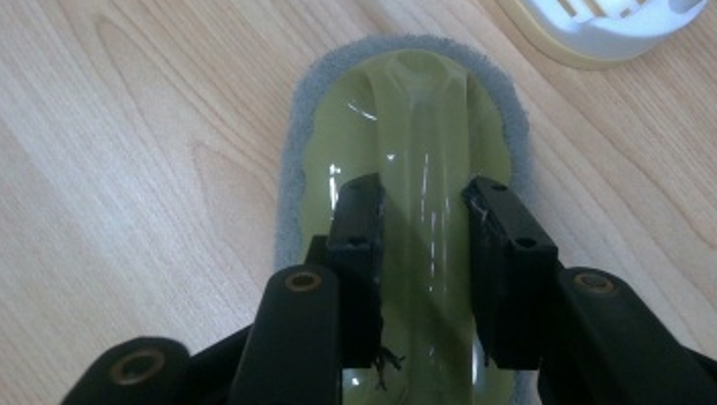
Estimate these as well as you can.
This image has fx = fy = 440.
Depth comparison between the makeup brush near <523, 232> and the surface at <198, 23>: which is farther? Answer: can't see any makeup brush
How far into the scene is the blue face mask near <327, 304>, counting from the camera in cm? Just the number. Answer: not visible
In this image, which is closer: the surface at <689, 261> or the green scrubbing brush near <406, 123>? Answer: green scrubbing brush near <406, 123>
